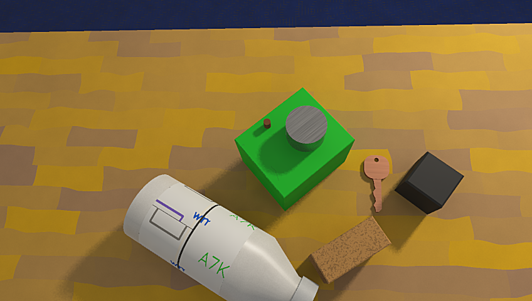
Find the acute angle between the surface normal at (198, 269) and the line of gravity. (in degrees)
42
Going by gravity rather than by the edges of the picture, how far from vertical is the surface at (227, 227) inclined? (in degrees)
55
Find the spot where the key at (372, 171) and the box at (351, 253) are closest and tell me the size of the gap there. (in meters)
0.015
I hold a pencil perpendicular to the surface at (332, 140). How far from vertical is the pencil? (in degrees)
0
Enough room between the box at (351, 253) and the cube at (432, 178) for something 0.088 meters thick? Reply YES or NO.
NO
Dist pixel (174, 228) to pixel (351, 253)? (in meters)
0.130
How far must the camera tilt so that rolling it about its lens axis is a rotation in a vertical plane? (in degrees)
70
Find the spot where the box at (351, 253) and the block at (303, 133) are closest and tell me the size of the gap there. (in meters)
0.043
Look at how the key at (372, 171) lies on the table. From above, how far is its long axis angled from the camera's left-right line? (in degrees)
85
